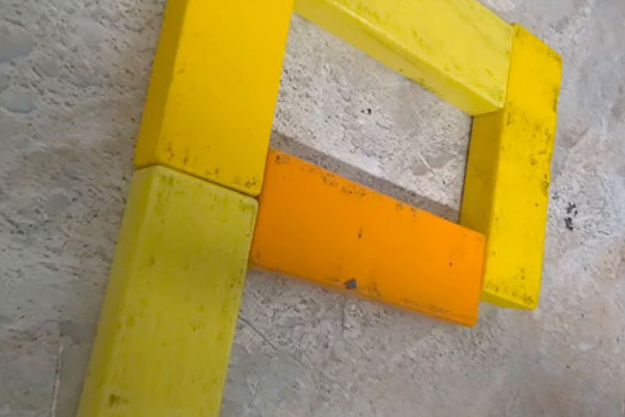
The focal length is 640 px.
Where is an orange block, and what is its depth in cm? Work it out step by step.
Pixel: (369, 250)
Opposite edges: (356, 294), (384, 195)
Size in pixels = √((384 − 356)² + (294 − 195)²) = 103 px
True size ≈ 2.7 cm
Depth = focal length × true size / size in pixels = 640 × 2.7 / 103 = 16.8 cm
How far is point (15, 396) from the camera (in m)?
0.132
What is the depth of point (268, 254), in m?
0.155
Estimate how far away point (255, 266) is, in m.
0.157
